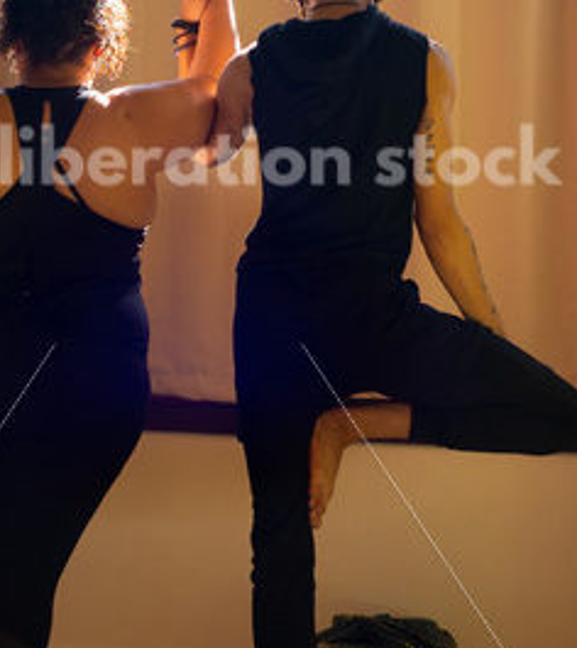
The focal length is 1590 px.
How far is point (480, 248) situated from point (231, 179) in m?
0.67

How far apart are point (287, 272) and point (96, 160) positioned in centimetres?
40

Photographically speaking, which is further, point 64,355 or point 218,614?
point 218,614

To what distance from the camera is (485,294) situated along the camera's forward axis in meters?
2.92

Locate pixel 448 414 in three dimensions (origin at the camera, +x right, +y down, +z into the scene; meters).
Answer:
(0.28, 0.16, 2.82)

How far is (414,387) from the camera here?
9.18 ft

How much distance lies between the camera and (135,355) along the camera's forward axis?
2928mm

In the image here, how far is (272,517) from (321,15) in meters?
0.90

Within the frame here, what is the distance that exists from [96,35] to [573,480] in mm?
1948

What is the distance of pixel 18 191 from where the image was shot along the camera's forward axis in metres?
2.81

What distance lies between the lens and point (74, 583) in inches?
173

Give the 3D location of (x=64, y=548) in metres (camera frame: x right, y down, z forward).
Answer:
(-0.40, 0.40, 2.87)

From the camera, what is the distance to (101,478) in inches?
114

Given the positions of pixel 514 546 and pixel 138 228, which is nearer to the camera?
pixel 138 228

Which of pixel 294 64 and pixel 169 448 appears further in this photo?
pixel 169 448

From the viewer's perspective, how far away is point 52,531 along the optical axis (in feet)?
9.33

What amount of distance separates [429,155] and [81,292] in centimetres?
67

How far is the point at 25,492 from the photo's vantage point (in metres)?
2.83

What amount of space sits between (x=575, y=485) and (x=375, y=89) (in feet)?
5.78

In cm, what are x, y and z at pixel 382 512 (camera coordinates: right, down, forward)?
(24, 49, 428)

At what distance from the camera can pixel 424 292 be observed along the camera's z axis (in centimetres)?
422
